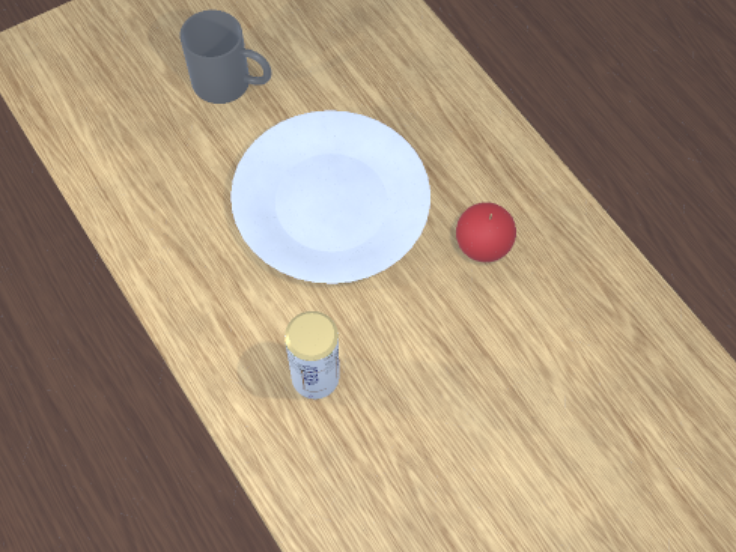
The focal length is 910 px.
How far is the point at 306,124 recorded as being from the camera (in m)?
1.138

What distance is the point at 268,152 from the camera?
3.686 ft

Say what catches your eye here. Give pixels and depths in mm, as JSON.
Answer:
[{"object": "can", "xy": [313, 354], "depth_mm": 888}, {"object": "plate", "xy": [330, 196], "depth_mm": 1113}, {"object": "mug", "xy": [220, 71], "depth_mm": 1113}]

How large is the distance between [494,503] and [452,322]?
0.694 feet

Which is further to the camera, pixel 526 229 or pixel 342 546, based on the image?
pixel 526 229

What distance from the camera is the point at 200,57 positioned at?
1090mm

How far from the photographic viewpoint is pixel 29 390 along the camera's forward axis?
1.831 m

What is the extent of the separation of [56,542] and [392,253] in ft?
3.376

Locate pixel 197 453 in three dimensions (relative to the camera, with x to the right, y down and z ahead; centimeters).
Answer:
(-33.3, 34.8, 178.4)

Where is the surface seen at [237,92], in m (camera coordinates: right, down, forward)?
(-0.167, -0.234, 1.164)

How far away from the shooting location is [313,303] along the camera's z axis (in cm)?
105.7

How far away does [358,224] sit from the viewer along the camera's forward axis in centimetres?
109.7

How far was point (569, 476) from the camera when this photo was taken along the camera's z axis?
977 millimetres

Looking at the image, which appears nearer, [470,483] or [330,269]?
[470,483]

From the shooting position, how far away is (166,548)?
1.707m

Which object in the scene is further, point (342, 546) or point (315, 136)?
point (315, 136)

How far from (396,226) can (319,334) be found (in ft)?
0.791

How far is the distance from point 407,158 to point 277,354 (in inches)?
11.51
